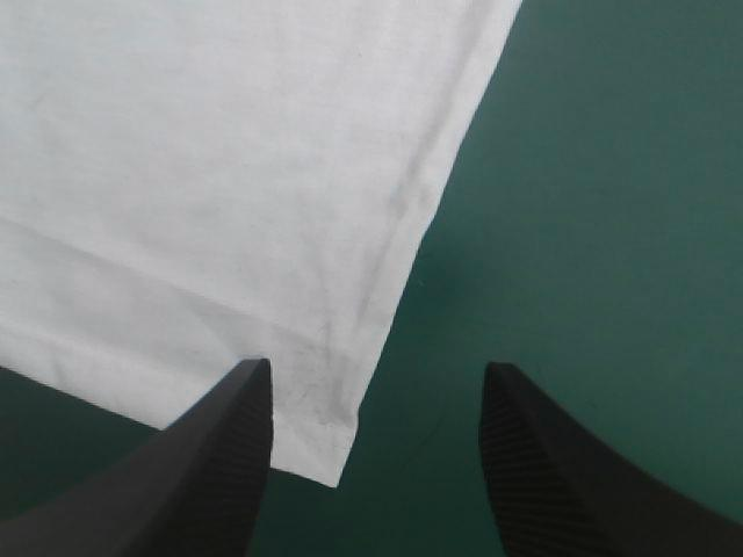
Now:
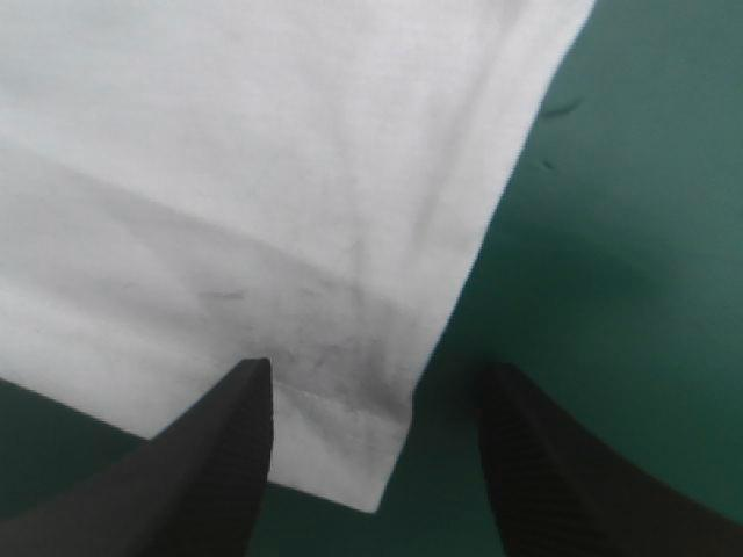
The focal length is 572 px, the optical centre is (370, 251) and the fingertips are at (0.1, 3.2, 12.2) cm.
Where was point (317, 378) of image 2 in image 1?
[302, 405]
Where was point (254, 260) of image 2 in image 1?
[271, 335]
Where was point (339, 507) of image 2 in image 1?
[315, 485]
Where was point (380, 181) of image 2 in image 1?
[340, 290]
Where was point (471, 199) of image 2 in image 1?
[386, 298]
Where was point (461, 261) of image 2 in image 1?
[382, 331]
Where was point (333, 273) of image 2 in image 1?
[314, 340]
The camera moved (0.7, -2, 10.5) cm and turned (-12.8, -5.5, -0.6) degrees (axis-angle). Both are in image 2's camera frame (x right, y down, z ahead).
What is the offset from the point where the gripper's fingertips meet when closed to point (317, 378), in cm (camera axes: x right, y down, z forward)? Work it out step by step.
Match in image 1: (302, 405)
Lens distortion: small
Without the rotation = (302, 405) rotated by (12.8, 5.5, 0.6) degrees = (358, 273)
Shift in y = 273 - 378 = -105 px
Pixels from centre = 273 - 251 = 22 px
Depth = (focal length · move down - pixels from centre · move ahead) / shift = (572 · (-2) - 22 · 10.5) / (-105) = (-1144 - 231) / (-105) = -1375 / (-105) = 13.1 cm
Right of the camera = (x - centre x) · depth / focal length = (317 - 370) · 13.1 / 572 = -1.2 cm
Down from the camera = (y - centre y) · depth / focal length = (378 - 251) · 13.1 / 572 = 2.9 cm
From the fingertips = (right, down, depth) - fingertips = (-1.2, 2.9, 13.1) - (0.1, 3.2, 12.2) = (-1.3, -0.3, 0.9) cm
Would the fingertips close on that exact spot? maybe
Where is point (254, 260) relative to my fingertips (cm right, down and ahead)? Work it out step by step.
Match in image 1: (271, 335)
Lens distortion: small
Without the rotation = (271, 335) rotated by (12.8, 5.5, 0.6) degrees = (327, 205)
Shift in x = 327 - 254 = 73 px
Pixels from centre = 327 - 370 = -43 px
Depth = (focal length · move right - pixels from centre · move ahead) / shift = (572 · 0.7 - (-43) · 10.5) / 73 = (400.4 - (-451.5)) / 73 = 851.9 / 73 = 11.7 cm
Right of the camera = (x - centre x) · depth / focal length = (254 - 370) · 11.7 / 572 = -2.4 cm
Down from the camera = (y - centre y) · depth / focal length = (260 - 251) · 11.7 / 572 = 0.2 cm
From the fingertips = (right, down, depth) - fingertips = (-2.4, 0.2, 11.7) - (0.1, 3.2, 12.2) = (-2.5, -3.0, -0.5) cm
Would the fingertips close on that exact spot? no
